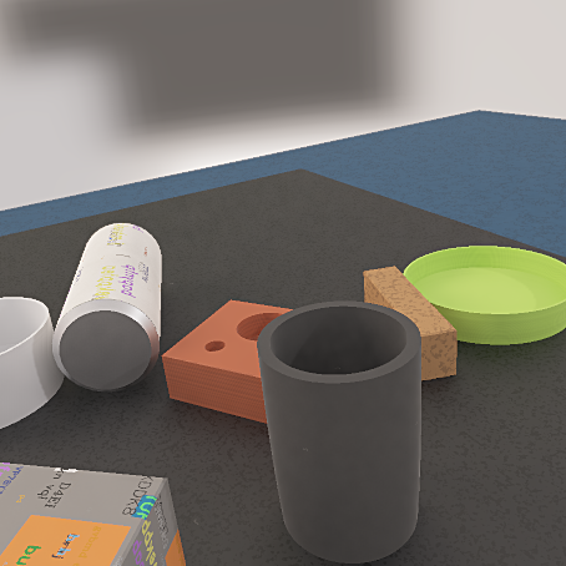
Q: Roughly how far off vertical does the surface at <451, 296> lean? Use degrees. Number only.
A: 90
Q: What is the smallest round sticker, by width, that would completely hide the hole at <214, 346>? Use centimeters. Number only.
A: 1.0
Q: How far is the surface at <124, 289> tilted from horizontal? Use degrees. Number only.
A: 28
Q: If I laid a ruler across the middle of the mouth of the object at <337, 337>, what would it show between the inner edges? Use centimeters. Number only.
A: 4.4
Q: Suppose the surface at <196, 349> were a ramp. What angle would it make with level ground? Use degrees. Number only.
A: 0
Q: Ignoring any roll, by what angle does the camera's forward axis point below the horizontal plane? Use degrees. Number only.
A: 24
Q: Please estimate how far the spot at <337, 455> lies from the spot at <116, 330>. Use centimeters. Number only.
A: 15.1
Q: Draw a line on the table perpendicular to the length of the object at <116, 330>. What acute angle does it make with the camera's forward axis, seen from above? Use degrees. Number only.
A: 80
